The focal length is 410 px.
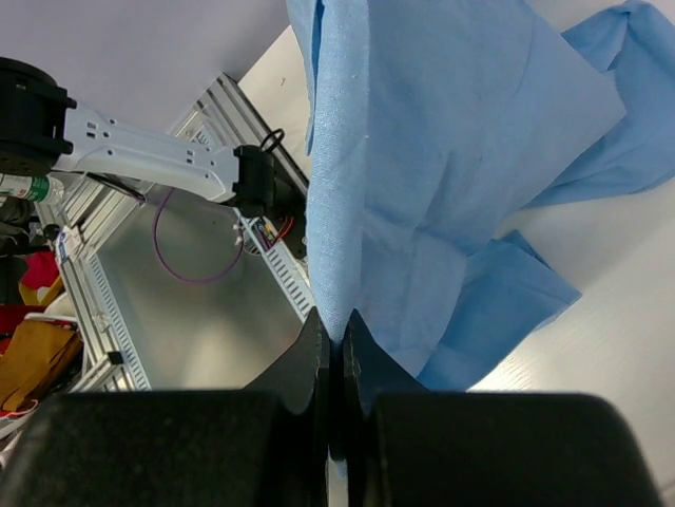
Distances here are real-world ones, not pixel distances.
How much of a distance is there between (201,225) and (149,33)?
0.324 meters

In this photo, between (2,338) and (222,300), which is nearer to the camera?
(222,300)

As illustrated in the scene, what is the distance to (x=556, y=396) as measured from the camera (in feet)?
0.111

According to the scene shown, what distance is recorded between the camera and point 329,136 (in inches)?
4.51

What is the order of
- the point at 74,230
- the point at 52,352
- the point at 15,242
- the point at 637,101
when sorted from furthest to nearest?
1. the point at 15,242
2. the point at 52,352
3. the point at 74,230
4. the point at 637,101

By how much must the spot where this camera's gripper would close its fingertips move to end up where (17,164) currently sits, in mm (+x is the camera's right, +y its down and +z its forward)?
(-305, -108, 237)

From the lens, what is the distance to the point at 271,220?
67.5cm

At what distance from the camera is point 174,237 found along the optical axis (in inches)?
31.08

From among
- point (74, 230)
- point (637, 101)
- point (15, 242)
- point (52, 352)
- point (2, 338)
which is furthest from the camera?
point (2, 338)

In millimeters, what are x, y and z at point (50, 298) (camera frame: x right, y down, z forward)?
(-1493, 206, 2091)

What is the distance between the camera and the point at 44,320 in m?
1.395

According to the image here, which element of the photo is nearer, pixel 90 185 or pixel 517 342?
pixel 517 342

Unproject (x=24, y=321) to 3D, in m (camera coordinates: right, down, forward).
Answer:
(-1.088, 0.218, 1.401)

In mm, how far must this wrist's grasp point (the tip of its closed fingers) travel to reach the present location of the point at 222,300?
607

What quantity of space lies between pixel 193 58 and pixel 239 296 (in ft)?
1.428

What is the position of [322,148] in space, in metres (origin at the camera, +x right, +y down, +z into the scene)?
(-0.005, -0.031, 0.115)

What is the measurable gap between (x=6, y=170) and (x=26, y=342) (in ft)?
4.052

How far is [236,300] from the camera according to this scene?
2.306 feet

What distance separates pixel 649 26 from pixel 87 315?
1056 mm

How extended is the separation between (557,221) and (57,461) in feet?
1.815

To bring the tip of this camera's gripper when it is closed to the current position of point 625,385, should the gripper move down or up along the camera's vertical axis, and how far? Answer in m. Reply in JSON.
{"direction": "down", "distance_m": 0.120}

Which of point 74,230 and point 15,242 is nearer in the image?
point 74,230

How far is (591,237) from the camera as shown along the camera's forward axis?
0.483 metres

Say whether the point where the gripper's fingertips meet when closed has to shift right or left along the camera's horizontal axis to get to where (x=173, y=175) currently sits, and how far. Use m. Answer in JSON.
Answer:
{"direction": "left", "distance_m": 0.196}

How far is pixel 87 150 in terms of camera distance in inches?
16.21

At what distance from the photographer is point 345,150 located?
116 mm
